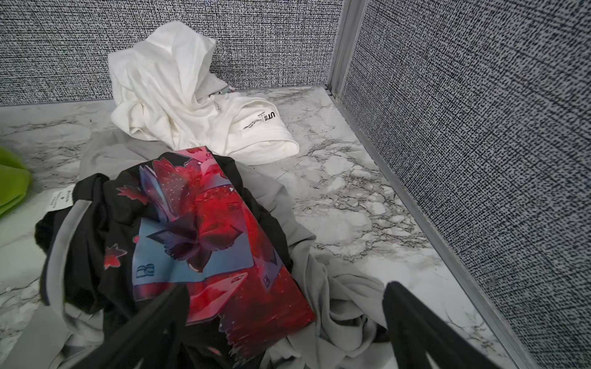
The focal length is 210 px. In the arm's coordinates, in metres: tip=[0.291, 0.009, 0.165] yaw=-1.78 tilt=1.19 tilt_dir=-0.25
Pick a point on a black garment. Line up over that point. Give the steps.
Black garment: at (97, 231)
Where the gripper would land: (275, 326)
Offset right in the image: about -0.151 m
Offset up in the image: about 0.059 m
Image right, in the arm's axes = (cos(yaw), sin(yaw)) = (cos(-1.78), sin(-1.78)) = (-0.208, -0.978)
Image up, in the arm's axes = (-sin(yaw), cos(yaw)) = (0.978, -0.208)
Move = offset right * image right + offset up * image up = -0.151 * (-0.208, -0.978) + 0.059 * (0.978, -0.208) = (0.089, 0.135) m
Goal = tip + move = (0.291, 0.009) + (0.089, 0.135) = (0.380, 0.144) m
Distance to move = sqrt(0.089^2 + 0.135^2) = 0.162 m
Lined up before the move (within 0.02 m)? 0.162 >= 0.02, so no
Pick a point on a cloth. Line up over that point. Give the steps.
Cloth: at (169, 109)
Where the gripper would land: (275, 326)
Offset right in the image: about -0.162 m
Offset up in the image: about 0.248 m
Image right, in the arm's axes = (cos(yaw), sin(yaw)) = (cos(-1.78), sin(-1.78)) = (-0.208, -0.978)
Image up, in the arm's axes = (-sin(yaw), cos(yaw)) = (0.978, -0.208)
Move = offset right * image right + offset up * image up = -0.162 * (-0.208, -0.978) + 0.248 * (0.978, -0.208) = (0.276, 0.107) m
Goal = tip + move = (0.291, 0.009) + (0.276, 0.107) = (0.567, 0.116) m
Distance to move = sqrt(0.276^2 + 0.107^2) = 0.296 m
Lined up before the move (within 0.02 m)? 0.296 >= 0.02, so no
